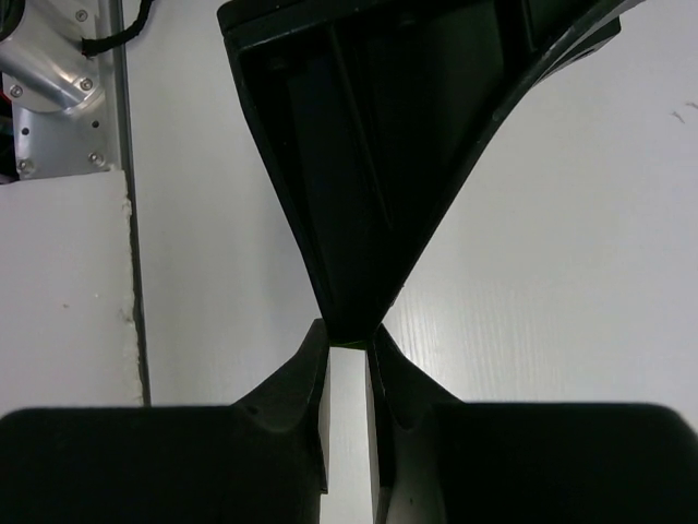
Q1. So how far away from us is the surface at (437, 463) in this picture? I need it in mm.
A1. About 42 mm

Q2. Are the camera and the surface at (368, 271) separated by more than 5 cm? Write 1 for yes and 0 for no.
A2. 1

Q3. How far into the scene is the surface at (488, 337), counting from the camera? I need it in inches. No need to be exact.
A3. About 14 in

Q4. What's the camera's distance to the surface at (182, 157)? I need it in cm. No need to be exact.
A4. About 36 cm

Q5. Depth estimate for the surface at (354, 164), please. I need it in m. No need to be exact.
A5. About 0.11 m

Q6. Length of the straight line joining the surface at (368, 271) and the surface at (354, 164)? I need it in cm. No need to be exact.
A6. About 3 cm

